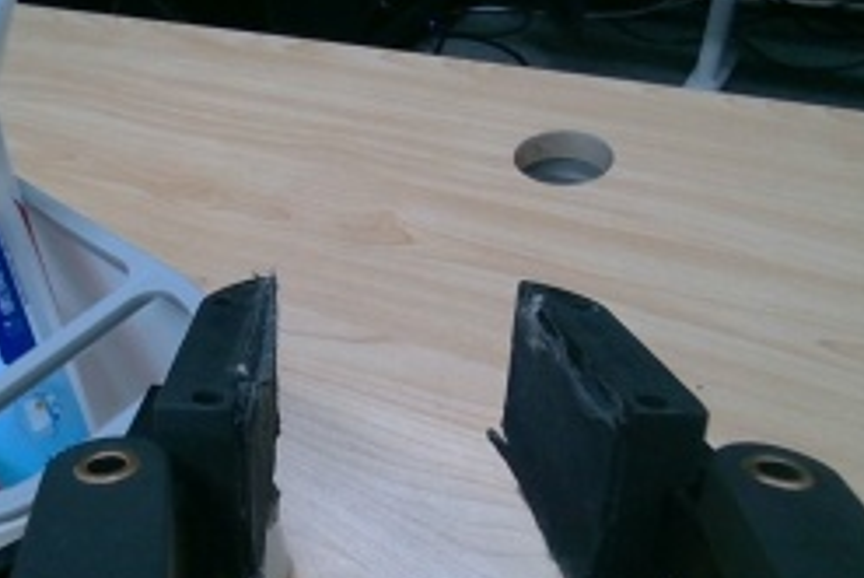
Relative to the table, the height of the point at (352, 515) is 0 mm.
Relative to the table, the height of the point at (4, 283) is 114 mm.
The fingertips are 149 mm off the table.
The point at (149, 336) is 102 mm above the table.
